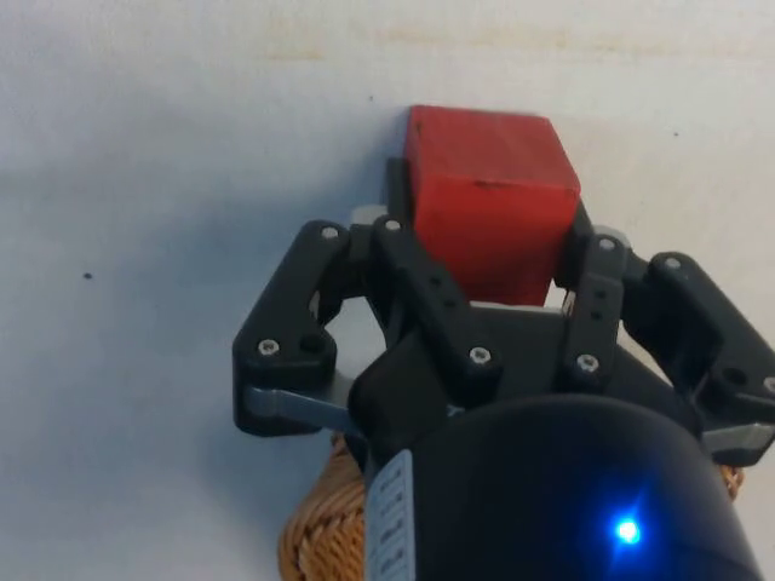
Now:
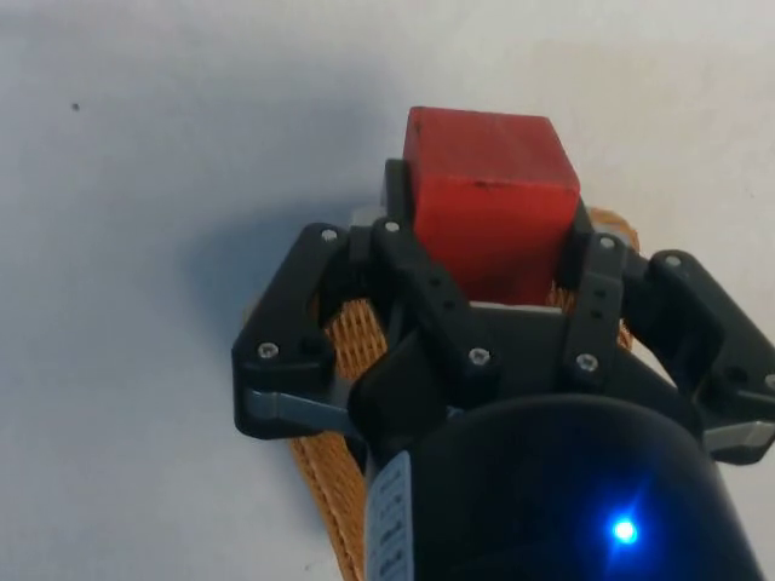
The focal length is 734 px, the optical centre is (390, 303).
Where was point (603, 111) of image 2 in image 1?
hidden
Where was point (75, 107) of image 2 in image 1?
[88, 278]
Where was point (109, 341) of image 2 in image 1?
[108, 516]
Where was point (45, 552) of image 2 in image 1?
out of view
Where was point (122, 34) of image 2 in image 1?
[152, 202]
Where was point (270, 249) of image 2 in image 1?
hidden
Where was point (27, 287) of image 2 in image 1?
[15, 464]
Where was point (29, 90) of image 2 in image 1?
[33, 261]
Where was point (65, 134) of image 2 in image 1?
[74, 307]
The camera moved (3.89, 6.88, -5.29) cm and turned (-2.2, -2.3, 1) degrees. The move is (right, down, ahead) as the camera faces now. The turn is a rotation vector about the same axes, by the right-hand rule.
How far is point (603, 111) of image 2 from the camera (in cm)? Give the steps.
Match in image 1: hidden, so can't triangulate
Estimated depth ≈ 36.3 cm
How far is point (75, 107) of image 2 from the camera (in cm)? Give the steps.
Match in image 1: (88, 278)
Lens distortion: small
With the camera's turn undone = (88, 278) rotated by (2.2, 2.3, -1) degrees = (121, 255)
Shift in y = 255 − 107 = 148 px
Pixels from centre = 255 − 303 = -48 px
Depth = (focal length × move down − pixels from centre × move ahead) / shift = (734 × 6.88 − (-48) × (-5.29)) / 148 = (5049.92 − 253.92) / 148 = 4796 / 148 = 32.4 cm
